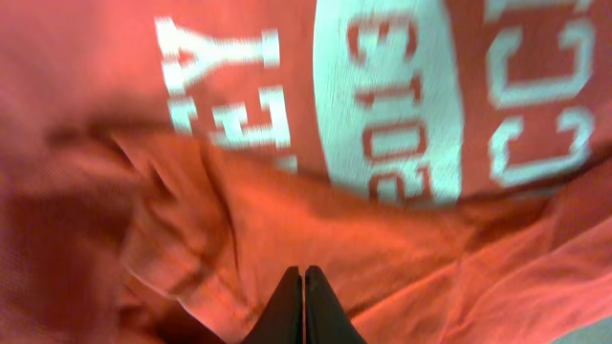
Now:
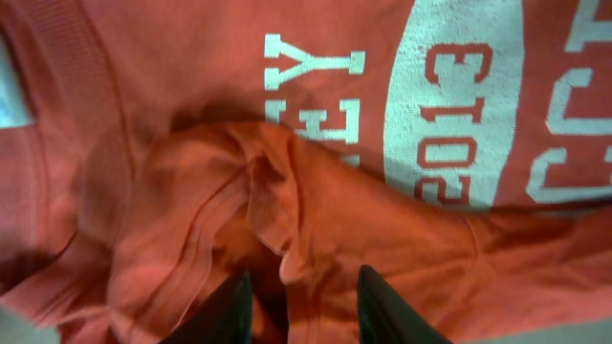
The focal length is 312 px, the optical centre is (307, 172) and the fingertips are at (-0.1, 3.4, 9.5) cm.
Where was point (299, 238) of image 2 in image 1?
[236, 275]
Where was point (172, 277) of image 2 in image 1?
out of view
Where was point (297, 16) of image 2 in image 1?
[191, 1]
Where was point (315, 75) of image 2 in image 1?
[225, 69]
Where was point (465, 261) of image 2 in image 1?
[448, 267]
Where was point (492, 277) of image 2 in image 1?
[484, 281]
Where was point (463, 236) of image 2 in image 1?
[437, 236]
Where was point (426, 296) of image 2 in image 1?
[414, 323]
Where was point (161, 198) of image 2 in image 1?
[23, 242]
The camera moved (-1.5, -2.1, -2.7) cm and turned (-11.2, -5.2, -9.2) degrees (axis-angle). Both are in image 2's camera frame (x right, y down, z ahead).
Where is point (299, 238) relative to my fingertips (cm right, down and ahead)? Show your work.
In image 1: (236, 275)
Lens distortion: small
With the camera's turn undone = (236, 275) rotated by (11.2, 5.2, 9.2) degrees = (258, 200)
Disparity in x = 258 - 299 = -41 px
Pixels from centre = 258 - 307 = -49 px
Depth = (focal length * move right - pixels from centre * move ahead) / disparity = (312 * (-1.5) - (-49) * (-2.7)) / (-41) = (-468 - 132.3) / (-41) = -600.3 / (-41) = 14.6 cm
Right of the camera = (x - centre x) * depth / focal length = (299 - 307) * 14.6 / 312 = -0.4 cm
Down from the camera = (y - centre y) * depth / focal length = (238 - 172) * 14.6 / 312 = 3.1 cm
Offset = (right, down, depth) - fingertips = (-0.4, 3.1, 14.6) - (-0.1, 3.4, 9.5) = (-0.3, -0.3, 5.1) cm
Is that point where the fingertips would close? no
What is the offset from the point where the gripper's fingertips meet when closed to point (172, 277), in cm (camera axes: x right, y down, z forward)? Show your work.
In image 1: out of view, so can't triangulate
Depth by eye: about 13.5 cm
Right of the camera = (x - centre x) * depth / focal length = (172 - 307) * 13.5 / 312 = -5.8 cm
Down from the camera = (y - centre y) * depth / focal length = (277 - 172) * 13.5 / 312 = 4.5 cm
Offset = (right, down, depth) - fingertips = (-5.8, 4.5, 13.5) - (-0.1, 3.4, 9.5) = (-5.7, 1.1, 4.0) cm
Is that point where the fingertips would close? no
